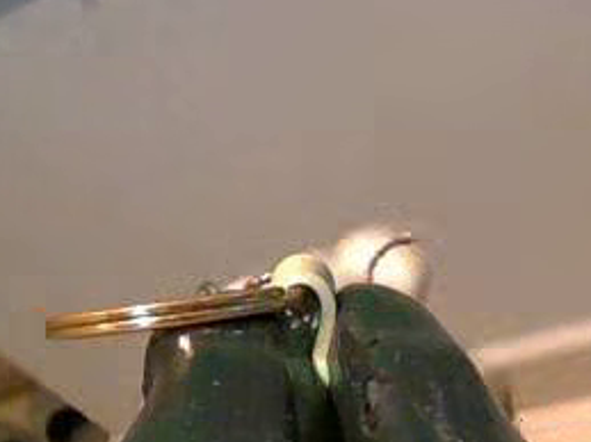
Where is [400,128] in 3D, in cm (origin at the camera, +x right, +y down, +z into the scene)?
(7.2, -6.4, 65.1)

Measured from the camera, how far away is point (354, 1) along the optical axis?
0.571 metres

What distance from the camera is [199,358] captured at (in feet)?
0.248

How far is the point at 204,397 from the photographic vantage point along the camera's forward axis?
70 millimetres

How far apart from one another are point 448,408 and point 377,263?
0.042m

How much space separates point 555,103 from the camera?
0.633 meters

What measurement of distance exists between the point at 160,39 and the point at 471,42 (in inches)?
7.82

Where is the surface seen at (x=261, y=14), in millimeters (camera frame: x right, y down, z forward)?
(-23, -129, 578)

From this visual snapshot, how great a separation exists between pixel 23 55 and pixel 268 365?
1.880 ft

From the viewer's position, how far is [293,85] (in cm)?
62.1

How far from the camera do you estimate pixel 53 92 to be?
630 mm

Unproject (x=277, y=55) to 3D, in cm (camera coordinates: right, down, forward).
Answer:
(-1.3, -10.8, 60.3)

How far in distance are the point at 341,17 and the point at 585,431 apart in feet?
1.585

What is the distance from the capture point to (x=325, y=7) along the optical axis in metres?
0.575

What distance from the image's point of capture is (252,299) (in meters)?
0.088

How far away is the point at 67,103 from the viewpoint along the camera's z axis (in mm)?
638

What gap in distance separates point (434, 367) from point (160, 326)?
26 millimetres

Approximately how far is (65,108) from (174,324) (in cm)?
58.4
